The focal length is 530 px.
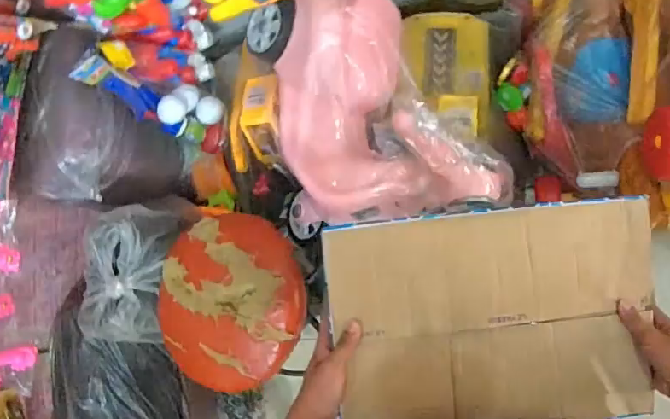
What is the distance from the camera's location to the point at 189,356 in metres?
1.000

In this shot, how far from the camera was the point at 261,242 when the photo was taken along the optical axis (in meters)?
0.977

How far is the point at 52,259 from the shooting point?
4.434ft

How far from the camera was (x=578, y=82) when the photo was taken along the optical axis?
3.410 ft

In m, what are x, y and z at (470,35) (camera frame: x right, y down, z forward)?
(0.289, -0.395, 1.102)

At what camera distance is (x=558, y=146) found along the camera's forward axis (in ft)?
3.612

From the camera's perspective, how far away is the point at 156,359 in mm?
1311

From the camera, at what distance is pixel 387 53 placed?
1020mm

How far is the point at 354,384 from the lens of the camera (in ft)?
1.883

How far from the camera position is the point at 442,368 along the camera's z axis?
21.86 inches
